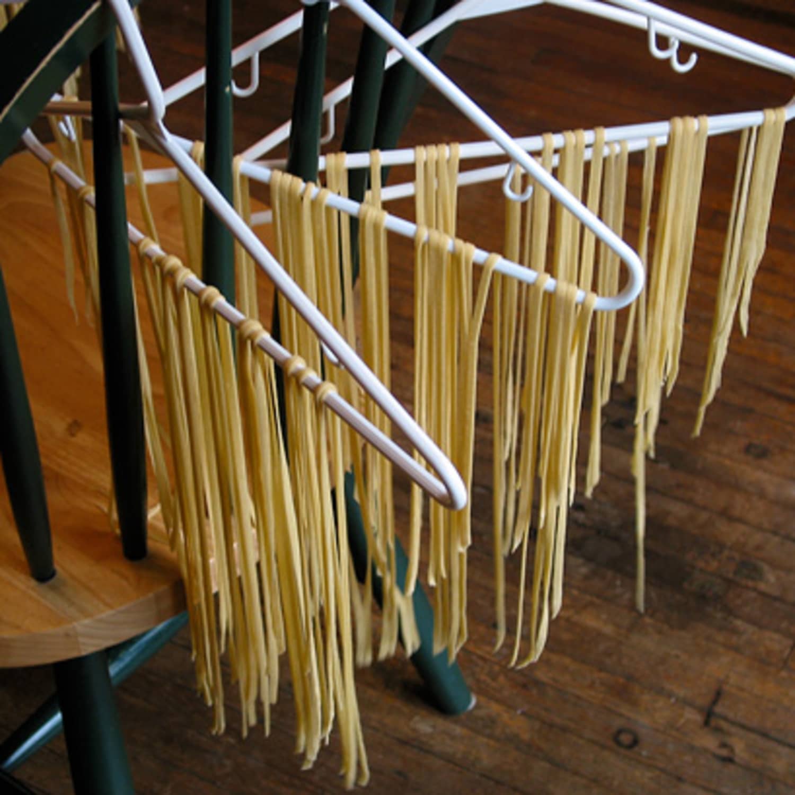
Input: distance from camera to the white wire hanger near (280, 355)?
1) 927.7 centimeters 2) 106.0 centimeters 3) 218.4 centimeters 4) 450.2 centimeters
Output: 2)
